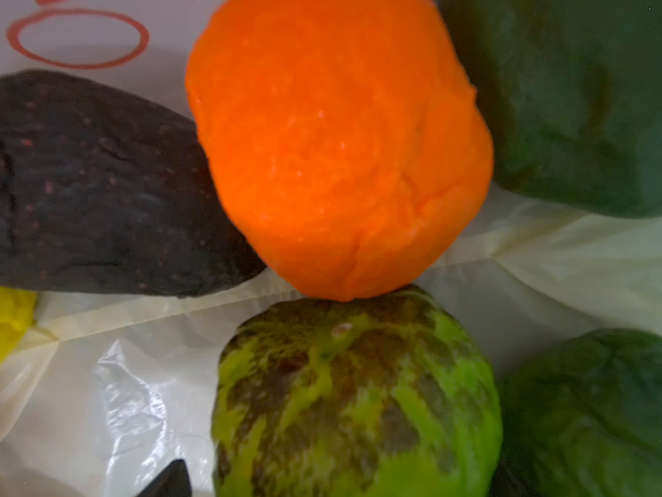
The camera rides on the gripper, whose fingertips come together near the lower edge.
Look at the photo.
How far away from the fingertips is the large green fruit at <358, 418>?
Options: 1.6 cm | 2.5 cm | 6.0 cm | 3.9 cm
3.9 cm
